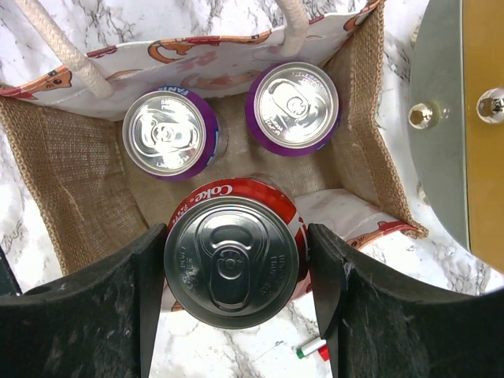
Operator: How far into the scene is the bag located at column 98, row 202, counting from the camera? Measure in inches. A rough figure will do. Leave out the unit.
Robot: 10
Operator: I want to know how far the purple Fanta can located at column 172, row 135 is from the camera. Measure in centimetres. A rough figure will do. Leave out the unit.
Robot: 20
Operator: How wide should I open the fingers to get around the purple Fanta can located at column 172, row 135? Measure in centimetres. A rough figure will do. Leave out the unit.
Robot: 6
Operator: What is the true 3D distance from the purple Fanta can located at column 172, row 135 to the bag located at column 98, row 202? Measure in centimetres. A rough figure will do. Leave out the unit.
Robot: 9
